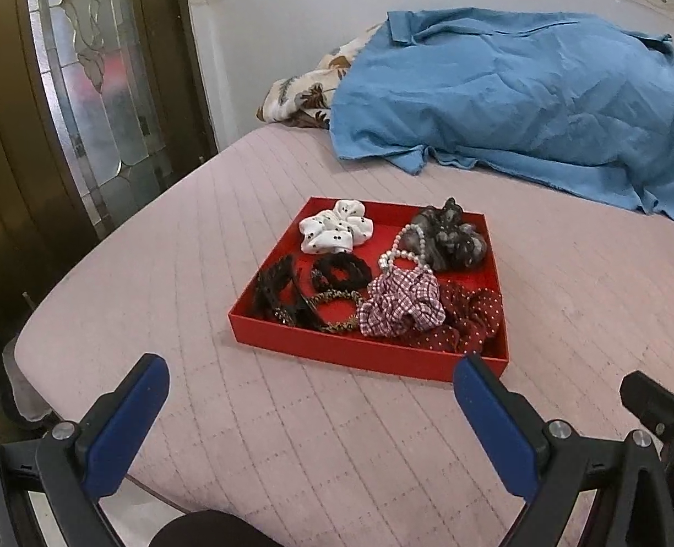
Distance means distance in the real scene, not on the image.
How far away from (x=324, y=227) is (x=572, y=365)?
1.051 ft

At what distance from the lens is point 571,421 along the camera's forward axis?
0.701 ft

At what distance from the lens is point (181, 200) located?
576 mm

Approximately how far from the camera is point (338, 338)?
10.26 inches

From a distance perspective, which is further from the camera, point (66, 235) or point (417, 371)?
point (66, 235)

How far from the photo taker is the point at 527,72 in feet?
1.765

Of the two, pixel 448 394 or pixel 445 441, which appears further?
pixel 448 394

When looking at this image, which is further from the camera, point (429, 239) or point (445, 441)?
point (429, 239)

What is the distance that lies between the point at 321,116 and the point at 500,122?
1.317 feet

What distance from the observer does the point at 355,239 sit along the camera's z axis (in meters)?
0.406

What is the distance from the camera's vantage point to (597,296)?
32.3 cm

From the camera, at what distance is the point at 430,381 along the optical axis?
0.264 m

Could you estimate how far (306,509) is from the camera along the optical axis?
0.630 feet

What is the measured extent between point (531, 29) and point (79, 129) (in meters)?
1.221

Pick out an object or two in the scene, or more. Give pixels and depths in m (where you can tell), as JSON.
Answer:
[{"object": "black hair tie", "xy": [341, 273]}, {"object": "blue sheet", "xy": [525, 105], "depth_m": 0.524}, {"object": "checked scrunchie", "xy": [402, 303], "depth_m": 0.256}, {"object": "shallow red tray", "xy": [360, 351], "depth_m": 0.263}, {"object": "pearl string", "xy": [405, 248]}, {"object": "grey scrunchie", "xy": [451, 234], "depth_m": 0.355}]

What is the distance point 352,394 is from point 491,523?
15.2 cm

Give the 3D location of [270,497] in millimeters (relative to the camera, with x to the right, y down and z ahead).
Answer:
(-44, 160, 199)

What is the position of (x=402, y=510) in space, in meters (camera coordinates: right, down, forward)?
(0.047, 0.161, 0.186)
